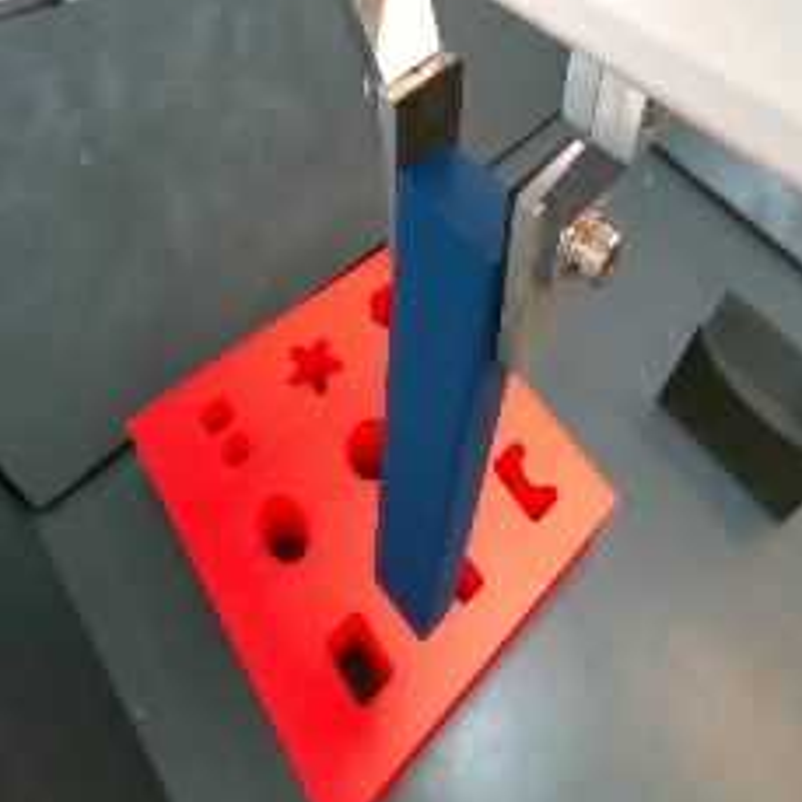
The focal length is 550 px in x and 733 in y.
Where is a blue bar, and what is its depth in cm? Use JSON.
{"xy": [446, 376], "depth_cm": 15.1}
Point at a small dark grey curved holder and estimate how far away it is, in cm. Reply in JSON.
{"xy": [747, 422], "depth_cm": 41.3}
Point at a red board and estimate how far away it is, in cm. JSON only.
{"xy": [264, 464], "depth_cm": 34.9}
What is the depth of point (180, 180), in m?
0.397
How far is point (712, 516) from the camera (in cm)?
42.6
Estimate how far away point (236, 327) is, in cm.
43.0
